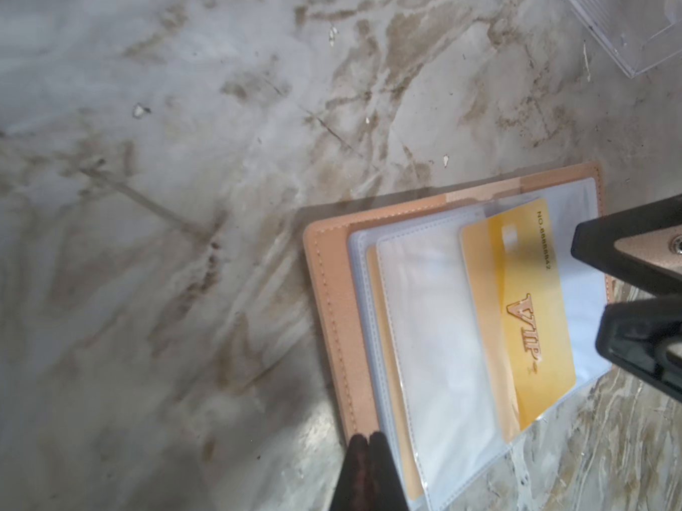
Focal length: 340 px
- How far away does point (402, 299) sit from the point where this was shot?
- 11.4 cm
- Find the difference in distance from the camera, point (437, 48) versus point (225, 428).
- 2.8 cm
- How much further from the camera does point (588, 157) appear to be than point (331, 359)?
- 5.9 cm
- How far is it from point (331, 359) over to point (225, 428)?
- 3.6 cm
- what is distance between point (588, 157) and point (437, 48)
- 10.4 cm
- Using depth, how far is point (280, 465) from point (402, 299)?
- 6.3 cm
